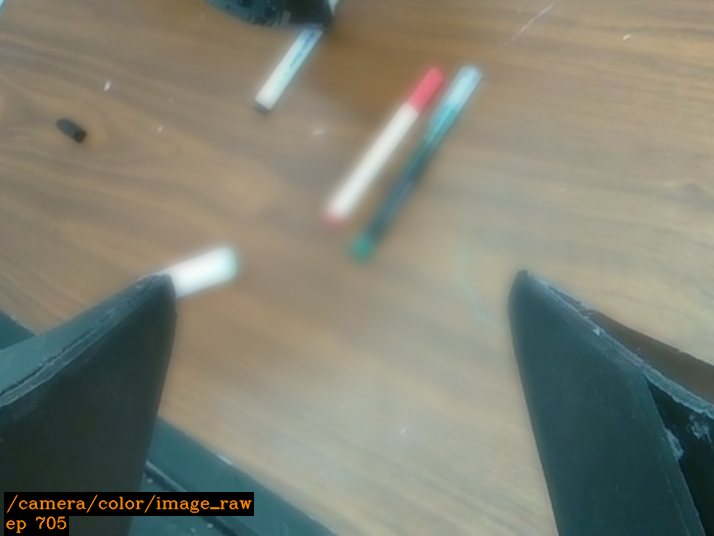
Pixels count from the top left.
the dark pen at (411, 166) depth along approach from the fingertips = 20.3 cm
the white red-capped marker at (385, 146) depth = 42.5 cm
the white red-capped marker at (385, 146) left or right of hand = right
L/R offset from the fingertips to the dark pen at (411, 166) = 4.3 cm right
